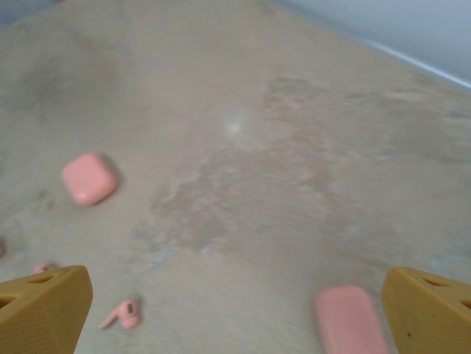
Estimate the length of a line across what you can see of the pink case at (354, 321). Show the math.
Physical span ≈ 4.3 cm
Endpoints: (321, 329), (377, 316)
Span in the image = √((377 − 321)² + (329 − 316)²) = 57 px
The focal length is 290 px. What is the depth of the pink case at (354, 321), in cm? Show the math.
Distance = focal length × physical span / span in the image = 290 × 4.3 / 57 = 21.9 cm
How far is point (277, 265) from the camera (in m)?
0.262
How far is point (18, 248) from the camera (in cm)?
28.7
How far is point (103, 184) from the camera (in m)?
0.300
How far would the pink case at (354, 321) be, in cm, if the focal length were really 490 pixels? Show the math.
Distance = focal length × physical span / span in the image = 490 × 4.3 / 57 = 37.0 cm
